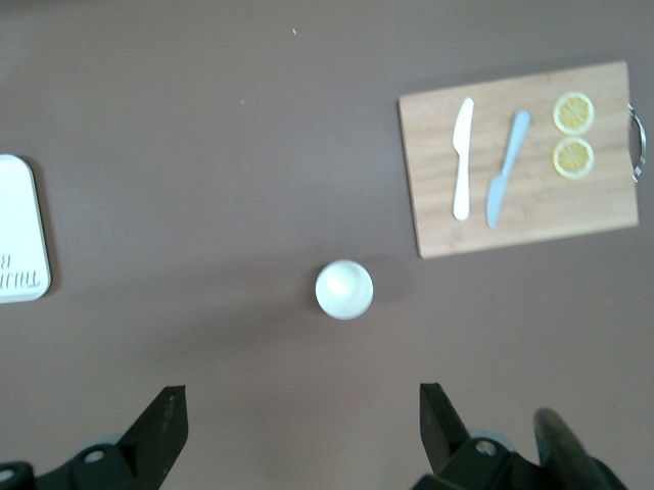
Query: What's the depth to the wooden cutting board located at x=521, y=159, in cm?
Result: about 57.6cm
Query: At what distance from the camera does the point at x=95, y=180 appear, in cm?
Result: about 59.4cm
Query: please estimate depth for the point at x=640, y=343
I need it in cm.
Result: about 61.9cm
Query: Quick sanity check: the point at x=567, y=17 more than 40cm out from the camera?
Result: yes
